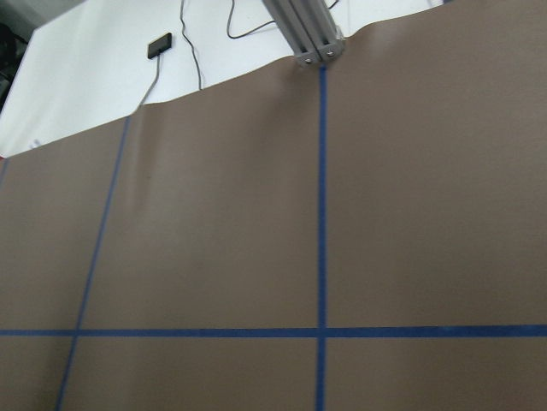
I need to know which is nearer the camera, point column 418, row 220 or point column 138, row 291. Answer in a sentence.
Looking at point column 418, row 220 and point column 138, row 291, the camera sits closer to point column 418, row 220.
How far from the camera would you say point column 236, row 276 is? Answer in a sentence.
The camera sees point column 236, row 276 at a depth of 45.9 cm.
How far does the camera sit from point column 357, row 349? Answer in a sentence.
The camera's distance to point column 357, row 349 comes out to 37.7 cm.
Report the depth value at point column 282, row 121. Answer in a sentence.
The image puts point column 282, row 121 at a depth of 51.4 cm.
